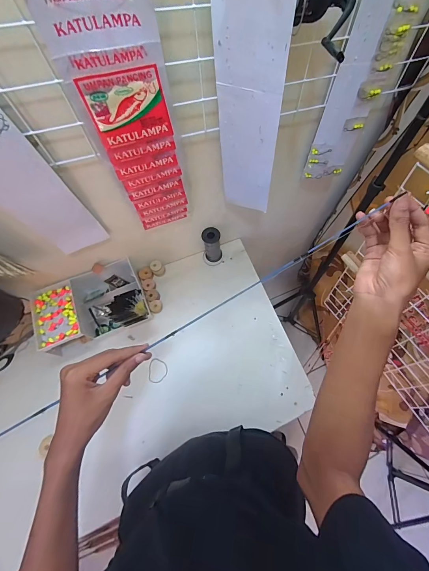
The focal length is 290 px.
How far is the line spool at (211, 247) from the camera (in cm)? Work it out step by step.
Edges: (210, 227), (213, 264)
Actual size ≈ 10.6 cm
Apparent size = √((213 − 210)² + (264 − 227)²) = 37 px
Distance = focal length × actual size / apparent size = 290 × 10.6 / 37 = 83.1 cm
